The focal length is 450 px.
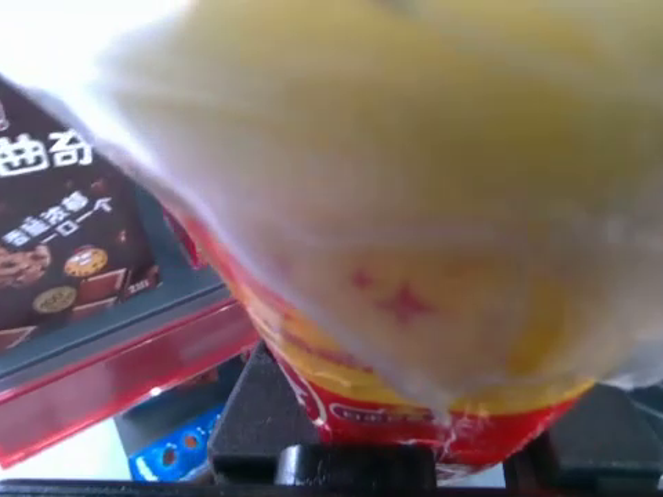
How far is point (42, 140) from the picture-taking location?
0.184 metres

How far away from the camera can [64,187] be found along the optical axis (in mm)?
204

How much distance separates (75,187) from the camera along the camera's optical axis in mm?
207

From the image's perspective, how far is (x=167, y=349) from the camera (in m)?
0.285

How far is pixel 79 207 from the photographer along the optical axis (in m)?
0.216

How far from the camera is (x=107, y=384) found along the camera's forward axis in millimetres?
272

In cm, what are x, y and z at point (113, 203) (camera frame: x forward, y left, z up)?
(22.6, 10.3, 2.1)

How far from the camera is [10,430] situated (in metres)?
0.252

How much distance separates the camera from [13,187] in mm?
192

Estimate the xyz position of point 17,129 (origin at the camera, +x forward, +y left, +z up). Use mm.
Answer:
(176, 114, 44)

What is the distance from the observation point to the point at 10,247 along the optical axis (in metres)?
0.212
